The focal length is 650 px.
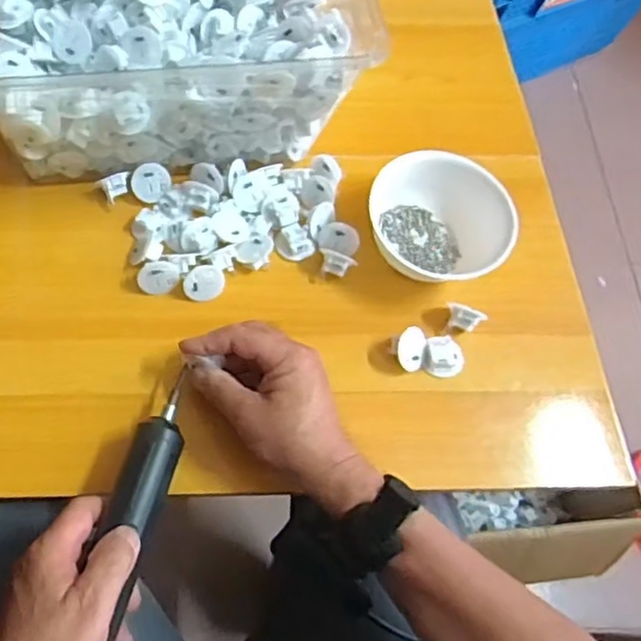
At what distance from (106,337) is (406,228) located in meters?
0.272

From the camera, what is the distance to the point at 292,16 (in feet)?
1.757

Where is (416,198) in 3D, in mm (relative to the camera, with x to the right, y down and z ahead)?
(72, -108, 607)

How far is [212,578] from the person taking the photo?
2.945ft

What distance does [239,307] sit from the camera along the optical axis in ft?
1.747

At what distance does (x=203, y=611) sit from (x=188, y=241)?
588 mm

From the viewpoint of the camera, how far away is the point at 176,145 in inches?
20.45

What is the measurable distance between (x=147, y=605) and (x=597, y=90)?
1228 millimetres

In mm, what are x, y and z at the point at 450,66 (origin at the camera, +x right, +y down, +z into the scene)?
(119, -260, 711)

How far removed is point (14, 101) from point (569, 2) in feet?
3.319

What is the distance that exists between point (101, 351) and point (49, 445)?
0.082 m

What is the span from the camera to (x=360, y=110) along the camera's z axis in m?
0.689

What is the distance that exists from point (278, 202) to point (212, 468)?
0.226m

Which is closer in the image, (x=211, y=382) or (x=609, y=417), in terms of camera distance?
(x=211, y=382)

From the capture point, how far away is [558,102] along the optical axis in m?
1.330

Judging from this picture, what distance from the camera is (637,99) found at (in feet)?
4.462

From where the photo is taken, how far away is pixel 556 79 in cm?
133.6

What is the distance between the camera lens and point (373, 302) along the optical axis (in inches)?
22.33

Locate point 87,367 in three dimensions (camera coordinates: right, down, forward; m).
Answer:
(-0.187, 0.036, 0.483)
